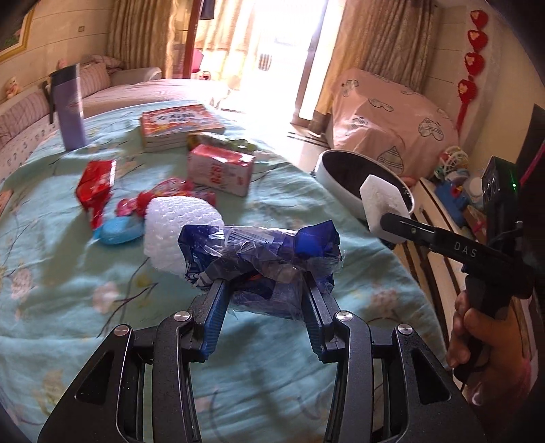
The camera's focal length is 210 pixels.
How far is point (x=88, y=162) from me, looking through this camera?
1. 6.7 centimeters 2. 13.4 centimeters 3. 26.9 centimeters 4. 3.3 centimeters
3

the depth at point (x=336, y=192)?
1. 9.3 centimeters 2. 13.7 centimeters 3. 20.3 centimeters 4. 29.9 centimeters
4

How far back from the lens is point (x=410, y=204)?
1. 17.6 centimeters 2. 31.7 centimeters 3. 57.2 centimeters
2

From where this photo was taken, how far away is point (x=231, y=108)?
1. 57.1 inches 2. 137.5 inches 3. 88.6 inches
3

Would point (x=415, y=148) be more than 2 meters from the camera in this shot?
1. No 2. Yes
1

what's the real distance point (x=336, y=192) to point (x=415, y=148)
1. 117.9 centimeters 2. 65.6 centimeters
1

